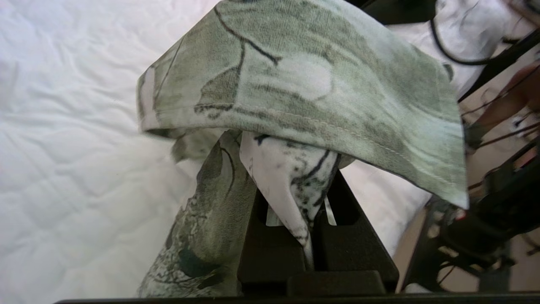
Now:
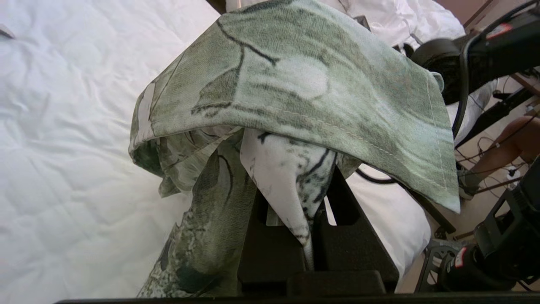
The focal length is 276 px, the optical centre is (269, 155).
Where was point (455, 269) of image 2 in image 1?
[457, 221]
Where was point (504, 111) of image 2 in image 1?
[512, 59]
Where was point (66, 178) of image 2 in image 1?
[48, 152]
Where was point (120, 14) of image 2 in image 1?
out of view
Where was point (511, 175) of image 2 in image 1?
[515, 127]
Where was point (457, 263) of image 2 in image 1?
[459, 215]
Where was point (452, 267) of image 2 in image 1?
[454, 219]
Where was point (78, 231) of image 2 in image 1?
[66, 205]
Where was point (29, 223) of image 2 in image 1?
[13, 200]
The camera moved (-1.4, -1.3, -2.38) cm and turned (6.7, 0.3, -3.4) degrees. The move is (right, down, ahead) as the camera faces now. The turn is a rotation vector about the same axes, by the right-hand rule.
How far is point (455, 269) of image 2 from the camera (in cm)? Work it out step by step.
Same point in image 1: (457, 221)
Lens distortion: small
Without the rotation = (457, 221) rotated by (-6.7, -0.3, 3.4) degrees = (457, 268)
Disparity in x = 457 - 455 = 2 px, too small to triangulate
Depth by eye ~ 50.2 cm
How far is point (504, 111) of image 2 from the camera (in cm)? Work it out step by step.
Same point in image 1: (512, 59)
Lens distortion: small
Without the rotation = (512, 59) rotated by (-6.7, -0.3, 3.4) degrees = (506, 108)
Disparity in y = 108 - 111 = -3 px, too small to triangulate
Depth by eye ~ 119.0 cm
